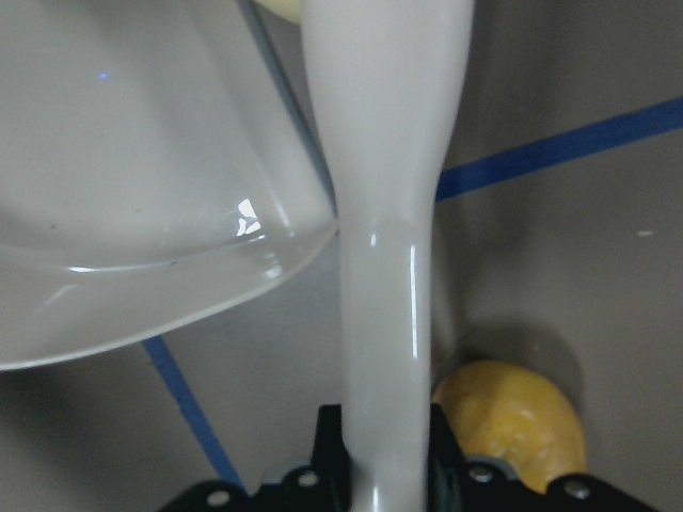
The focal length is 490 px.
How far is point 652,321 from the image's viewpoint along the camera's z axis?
0.19 metres

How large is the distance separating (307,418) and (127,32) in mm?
167

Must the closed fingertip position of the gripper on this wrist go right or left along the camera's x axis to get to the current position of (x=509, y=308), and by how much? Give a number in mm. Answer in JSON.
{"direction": "right", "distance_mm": 52}

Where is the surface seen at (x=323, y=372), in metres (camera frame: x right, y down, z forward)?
(-0.010, 0.050, 0.207)

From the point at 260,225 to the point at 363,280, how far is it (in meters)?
0.08

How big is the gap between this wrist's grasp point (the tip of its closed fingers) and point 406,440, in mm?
41

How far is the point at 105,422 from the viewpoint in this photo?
0.755 ft

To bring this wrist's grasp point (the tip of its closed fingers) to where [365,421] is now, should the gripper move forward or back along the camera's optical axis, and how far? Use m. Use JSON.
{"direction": "back", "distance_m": 0.039}

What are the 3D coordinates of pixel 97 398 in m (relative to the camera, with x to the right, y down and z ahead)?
(-0.114, 0.067, 0.225)

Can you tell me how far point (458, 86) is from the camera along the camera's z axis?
11.1 centimetres

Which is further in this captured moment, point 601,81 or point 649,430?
point 649,430

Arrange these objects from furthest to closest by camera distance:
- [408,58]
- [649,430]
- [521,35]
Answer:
[649,430], [521,35], [408,58]

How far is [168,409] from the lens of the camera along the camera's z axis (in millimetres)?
224

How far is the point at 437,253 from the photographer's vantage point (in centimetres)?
18.5

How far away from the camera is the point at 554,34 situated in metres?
0.15

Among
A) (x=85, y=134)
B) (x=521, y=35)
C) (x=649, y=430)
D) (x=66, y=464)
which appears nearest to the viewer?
(x=521, y=35)

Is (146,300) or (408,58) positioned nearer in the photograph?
(408,58)

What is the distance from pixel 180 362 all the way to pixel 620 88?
197mm

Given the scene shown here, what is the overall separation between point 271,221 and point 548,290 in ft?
0.35

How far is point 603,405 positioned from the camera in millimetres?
205

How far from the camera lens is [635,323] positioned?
0.19m

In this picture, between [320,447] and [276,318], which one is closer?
[320,447]

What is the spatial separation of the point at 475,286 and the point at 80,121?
15.7 centimetres

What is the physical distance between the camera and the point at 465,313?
0.634ft

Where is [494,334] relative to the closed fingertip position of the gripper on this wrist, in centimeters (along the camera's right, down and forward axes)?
(4.7, -2.8, 3.6)

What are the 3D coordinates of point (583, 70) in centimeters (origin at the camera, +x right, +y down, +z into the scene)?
(7.6, -5.9, 15.8)

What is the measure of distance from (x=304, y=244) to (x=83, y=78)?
96 mm
